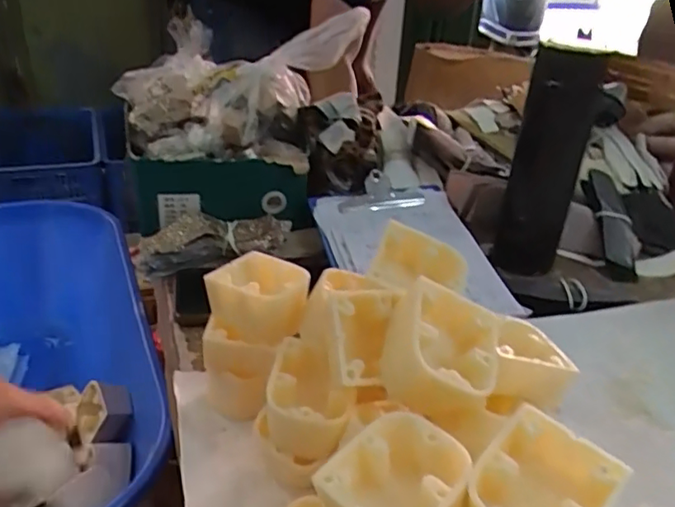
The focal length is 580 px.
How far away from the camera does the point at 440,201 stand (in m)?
0.632

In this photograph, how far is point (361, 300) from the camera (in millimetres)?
318

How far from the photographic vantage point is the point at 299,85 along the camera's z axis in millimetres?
716

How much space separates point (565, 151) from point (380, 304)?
0.317 m

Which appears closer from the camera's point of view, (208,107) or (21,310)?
(208,107)

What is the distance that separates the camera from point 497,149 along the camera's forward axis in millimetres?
738

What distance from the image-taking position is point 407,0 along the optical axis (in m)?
2.658

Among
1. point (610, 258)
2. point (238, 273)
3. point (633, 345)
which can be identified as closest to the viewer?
point (238, 273)

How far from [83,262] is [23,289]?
0.094 metres

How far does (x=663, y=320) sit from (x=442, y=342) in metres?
0.322

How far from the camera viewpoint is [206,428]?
387 mm

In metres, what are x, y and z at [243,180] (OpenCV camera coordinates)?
(-0.094, -0.073, 0.580)

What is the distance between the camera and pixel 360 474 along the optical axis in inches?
10.23

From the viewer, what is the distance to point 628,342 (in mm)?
499

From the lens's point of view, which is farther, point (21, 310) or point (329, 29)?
point (21, 310)

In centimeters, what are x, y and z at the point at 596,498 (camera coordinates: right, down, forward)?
(10.4, 9.8, 23.4)

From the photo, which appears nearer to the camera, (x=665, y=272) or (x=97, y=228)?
(x=665, y=272)

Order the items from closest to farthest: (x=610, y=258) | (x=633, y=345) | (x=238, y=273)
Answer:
(x=238, y=273)
(x=633, y=345)
(x=610, y=258)

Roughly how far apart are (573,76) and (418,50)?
1672 mm

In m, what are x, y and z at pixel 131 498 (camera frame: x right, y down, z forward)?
(-0.156, 0.185, 0.442)

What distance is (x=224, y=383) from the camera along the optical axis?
0.384 metres

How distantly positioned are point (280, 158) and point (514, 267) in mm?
272

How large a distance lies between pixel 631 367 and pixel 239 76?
50.0cm
